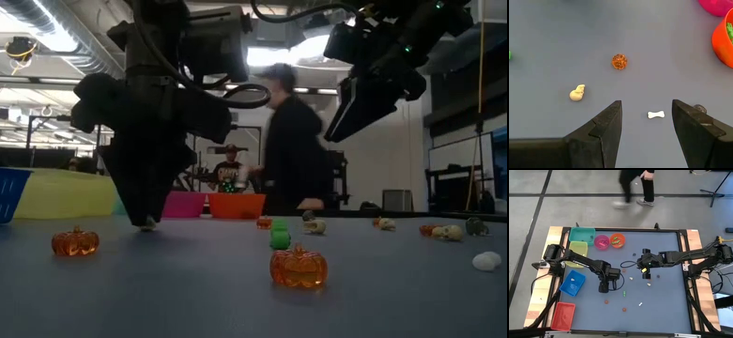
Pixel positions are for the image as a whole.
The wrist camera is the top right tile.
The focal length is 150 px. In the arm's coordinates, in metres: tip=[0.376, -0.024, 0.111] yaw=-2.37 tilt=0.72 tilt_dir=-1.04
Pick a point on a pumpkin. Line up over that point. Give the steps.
Pumpkin: at (619, 61)
Spot straight below the gripper: (623, 122)
Gap right in the image ≈ -0.009 m
Gap up in the image ≈ 0.088 m
Image right, in the arm's axes = (cos(yaw), sin(yaw)) = (cos(-2.37), sin(-2.37)) = (-0.717, -0.697)
Image up, in the arm's axes = (-sin(yaw), cos(yaw)) = (0.697, -0.717)
Move = gap right × image right + gap up × image up = -0.009 × (-0.717, -0.697) + 0.088 × (0.697, -0.717) = (0.068, -0.057) m
Goal = tip + move = (0.376, -0.024) + (0.068, -0.057) = (0.444, -0.081) m
Distance to move = √(0.068² + (-0.057)²) = 0.089 m
Lined up before moving (within 0.02 m)? 0.089 ≥ 0.02, so no
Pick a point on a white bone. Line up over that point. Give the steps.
White bone: at (656, 114)
Spot straight below the gripper: (623, 122)
Gap right in the image ≈ 0.048 m
Gap up in the image ≈ 0.012 m
Image right, in the arm's axes = (cos(yaw), sin(yaw)) = (cos(-2.37), sin(-2.37)) = (-0.717, -0.697)
Image up, in the arm's axes = (-sin(yaw), cos(yaw)) = (0.697, -0.717)
Move = gap right × image right + gap up × image up = 0.048 × (-0.717, -0.697) + 0.012 × (0.697, -0.717) = (-0.026, -0.042) m
Goal = tip + move = (0.376, -0.024) + (-0.026, -0.042) = (0.350, -0.066) m
Distance to move = √((-0.026)² + (-0.042)²) = 0.049 m
Lined up before moving (within 0.02 m)? 0.049 ≥ 0.02, so no
